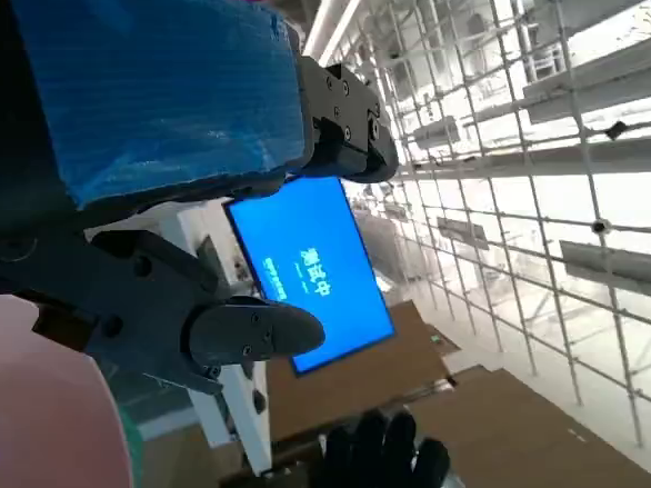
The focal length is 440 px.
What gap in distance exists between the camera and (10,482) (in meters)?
0.270

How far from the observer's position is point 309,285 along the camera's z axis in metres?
1.298

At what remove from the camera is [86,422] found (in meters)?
0.297

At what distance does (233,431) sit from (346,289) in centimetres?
50.8

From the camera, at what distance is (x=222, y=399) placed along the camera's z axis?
1141mm

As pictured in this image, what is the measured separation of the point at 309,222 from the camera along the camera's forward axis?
129.0cm

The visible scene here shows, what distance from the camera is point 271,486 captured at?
276.1cm

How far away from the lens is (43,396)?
0.289 metres

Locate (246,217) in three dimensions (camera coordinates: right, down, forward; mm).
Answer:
(-231, -77, 1263)

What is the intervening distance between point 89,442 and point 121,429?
2.1 cm

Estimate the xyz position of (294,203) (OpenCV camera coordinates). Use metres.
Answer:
(-0.090, -0.117, 1.283)

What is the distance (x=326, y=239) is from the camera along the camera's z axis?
1.300 m

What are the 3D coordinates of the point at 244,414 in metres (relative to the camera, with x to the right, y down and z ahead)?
(-0.206, 0.434, 1.099)

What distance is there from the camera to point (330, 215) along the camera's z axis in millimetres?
1300
